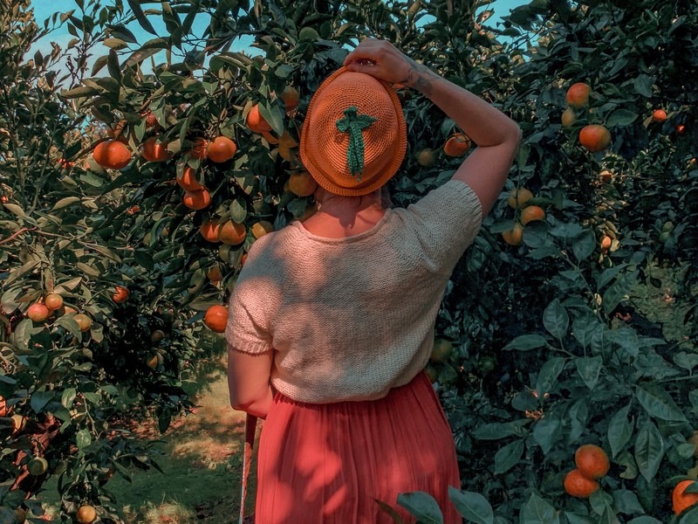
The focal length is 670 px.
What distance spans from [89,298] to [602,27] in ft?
6.21

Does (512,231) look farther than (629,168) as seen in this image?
No

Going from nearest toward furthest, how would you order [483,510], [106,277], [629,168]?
[483,510] < [106,277] < [629,168]

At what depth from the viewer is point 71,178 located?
230 cm

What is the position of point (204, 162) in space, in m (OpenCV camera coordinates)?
(-0.36, -0.25, 1.69)

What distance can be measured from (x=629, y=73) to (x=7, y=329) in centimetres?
225

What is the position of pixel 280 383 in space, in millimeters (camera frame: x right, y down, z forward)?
(-145, 258, 1424)

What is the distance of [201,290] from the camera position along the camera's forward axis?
1.89 meters

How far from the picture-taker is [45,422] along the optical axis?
2580mm

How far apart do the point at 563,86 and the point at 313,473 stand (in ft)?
4.25

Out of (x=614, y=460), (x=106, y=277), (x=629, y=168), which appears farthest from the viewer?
(x=629, y=168)

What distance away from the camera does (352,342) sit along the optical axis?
1.32 metres

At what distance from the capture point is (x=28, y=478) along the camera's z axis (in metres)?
2.45

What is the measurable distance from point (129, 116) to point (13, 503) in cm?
111

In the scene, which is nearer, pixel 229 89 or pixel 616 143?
pixel 229 89

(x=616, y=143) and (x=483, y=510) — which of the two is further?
(x=616, y=143)

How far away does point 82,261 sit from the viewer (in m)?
2.41

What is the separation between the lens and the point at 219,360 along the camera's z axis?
7.61 m

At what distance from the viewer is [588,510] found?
1477 millimetres

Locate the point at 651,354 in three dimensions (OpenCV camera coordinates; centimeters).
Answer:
(60, 18, 134)

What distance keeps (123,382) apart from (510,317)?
179cm

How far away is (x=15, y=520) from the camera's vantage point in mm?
1773

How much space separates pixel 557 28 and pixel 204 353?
17.7 ft
